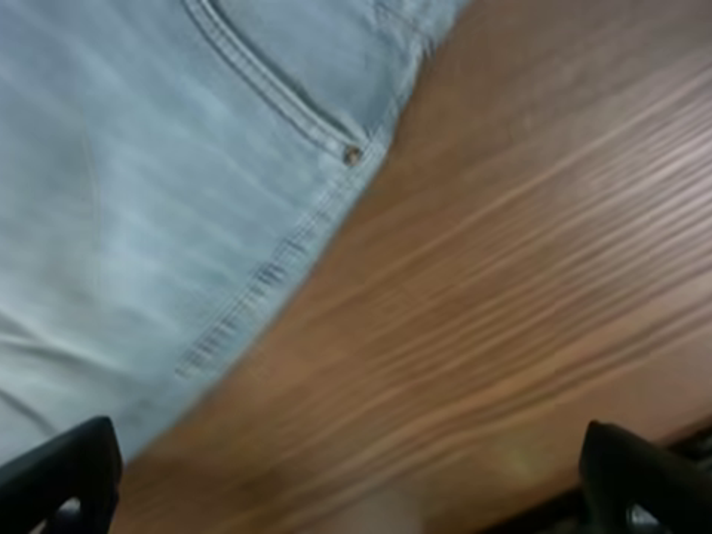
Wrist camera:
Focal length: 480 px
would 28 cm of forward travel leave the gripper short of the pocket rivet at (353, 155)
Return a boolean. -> False
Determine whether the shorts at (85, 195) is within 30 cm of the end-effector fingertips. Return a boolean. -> True
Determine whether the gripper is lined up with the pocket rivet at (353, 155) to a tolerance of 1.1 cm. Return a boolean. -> False
